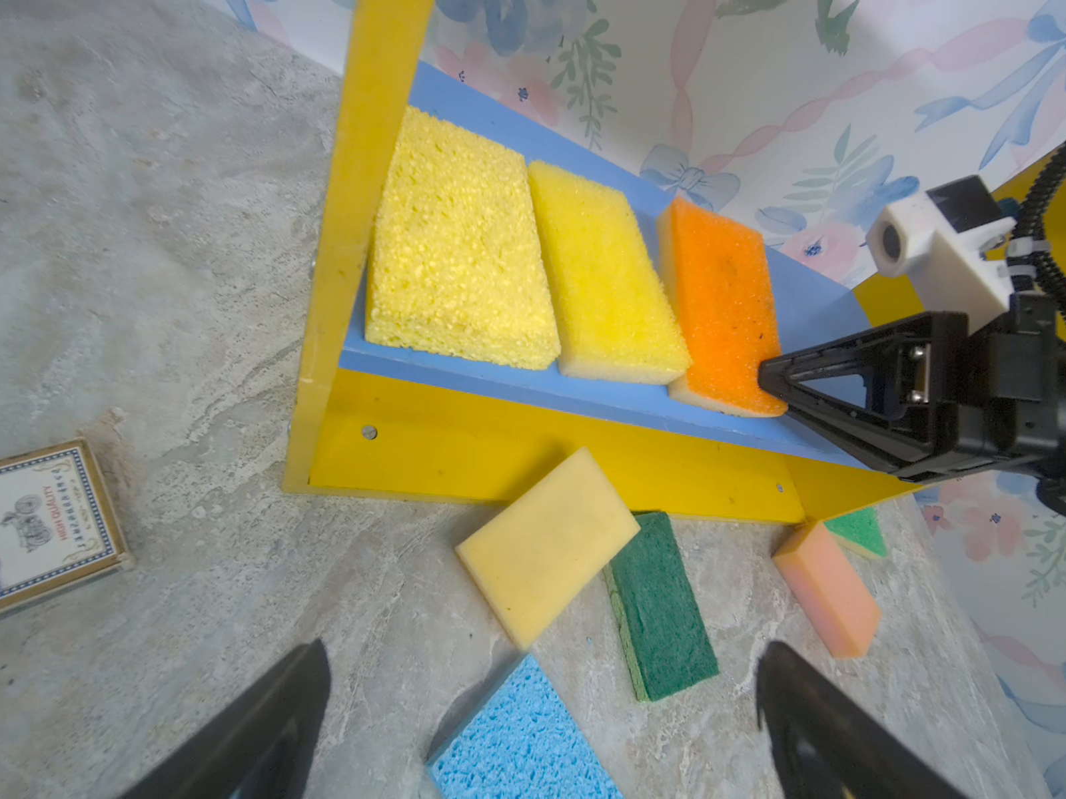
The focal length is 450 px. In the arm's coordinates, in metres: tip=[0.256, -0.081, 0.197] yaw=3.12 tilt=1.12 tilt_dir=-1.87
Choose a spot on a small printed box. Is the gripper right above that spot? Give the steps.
Small printed box: pixel (16, 534)
Spot straight below the gripper: (362, 704)
Gap right in the image ≈ -0.153 m
Gap up in the image ≈ 0.056 m
Image right, in the arm's axes = (cos(yaw), sin(yaw)) = (cos(3.12), sin(3.12)) = (-1.000, 0.022)
Image up, in the arm's axes = (-sin(yaw), cos(yaw)) = (-0.022, -1.000)
Move = gap right × image right + gap up × image up = -0.153 × (-1.000, 0.022) + 0.056 × (-0.022, -1.000) = (0.152, -0.059) m
New position = tip + move = (0.256, -0.081) + (0.152, -0.059) = (0.408, -0.140) m
Distance to move = √(0.152² + (-0.059)²) = 0.163 m
Lined up (within 0.02 m)? 0.163 ≥ 0.02, so no
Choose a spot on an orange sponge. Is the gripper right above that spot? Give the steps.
Orange sponge: pixel (714, 270)
Spot straight below the gripper: (362, 704)
Gap right in the image ≈ 0.132 m
Gap up in the image ≈ 0.204 m
Image right, in the arm's axes = (cos(yaw), sin(yaw)) = (cos(3.12), sin(3.12)) = (-1.000, 0.022)
Image up, in the arm's axes = (-sin(yaw), cos(yaw)) = (-0.022, -1.000)
Move = gap right × image right + gap up × image up = 0.132 × (-1.000, 0.022) + 0.204 × (-0.022, -1.000) = (-0.136, -0.201) m
New position = tip + move = (0.256, -0.081) + (-0.136, -0.201) = (0.120, -0.282) m
Distance to move = √((-0.136)² + (-0.201)²) = 0.243 m
Lined up (within 0.02 m)? 0.243 ≥ 0.02, so no
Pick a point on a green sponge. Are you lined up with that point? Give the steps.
Green sponge: pixel (669, 656)
Spot straight below the gripper: (362, 704)
Gap right in the image ≈ 0.198 m
Gap up in the image ≈ 0.027 m
Image right, in the arm's axes = (cos(yaw), sin(yaw)) = (cos(3.12), sin(3.12)) = (-1.000, 0.022)
Image up, in the arm's axes = (-sin(yaw), cos(yaw)) = (-0.022, -1.000)
Move = gap right × image right + gap up × image up = 0.198 × (-1.000, 0.022) + 0.027 × (-0.022, -1.000) = (-0.199, -0.023) m
New position = tip + move = (0.256, -0.081) + (-0.199, -0.023) = (0.057, -0.104) m
Distance to move = √((-0.199)² + (-0.023)²) = 0.200 m
Lined up (within 0.02 m)? 0.200 ≥ 0.02, so no
